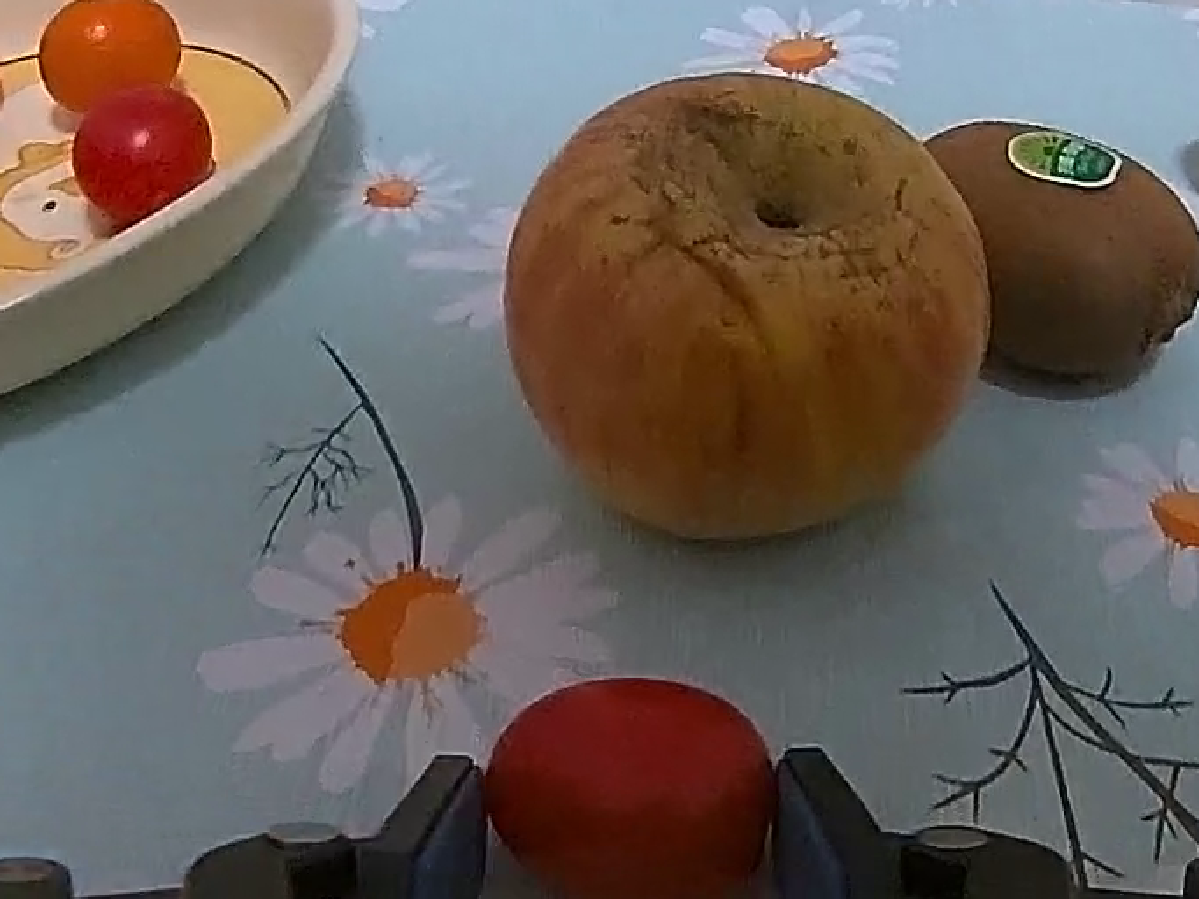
> Which half of the frame is the better place to drop a tool that must not touch the part of the oval cream dish located at [230, 223], right or left?
Right
> Which vertical edge of the frame is not the closest one to the brown kiwi located at [1082, 250], left or right?
Left
> Imagine walking toward the camera from a point far beyond both objects along its line of sight. Which would you reach second, the brown kiwi located at [1082, 250] or the small red tomato located at [634, 820]?
The small red tomato
> Which would survive longer if the image were gradually cropped from the right: the brown kiwi located at [1082, 250] or the small red tomato located at [634, 820]?
The small red tomato
> If you index the photo as a matrix with rows counted from the top, does the small red tomato located at [634, 820] sit in a later row than the large wrinkled yellow-brown apple located at [748, 302]?
Yes
